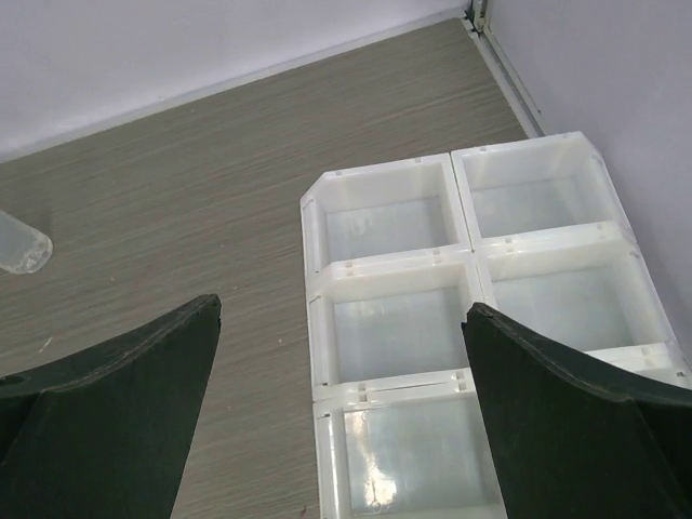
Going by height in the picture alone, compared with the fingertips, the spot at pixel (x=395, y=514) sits lower.
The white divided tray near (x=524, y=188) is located 0.440 meters from the end effector's fingertips.
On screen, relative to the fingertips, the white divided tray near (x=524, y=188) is higher.
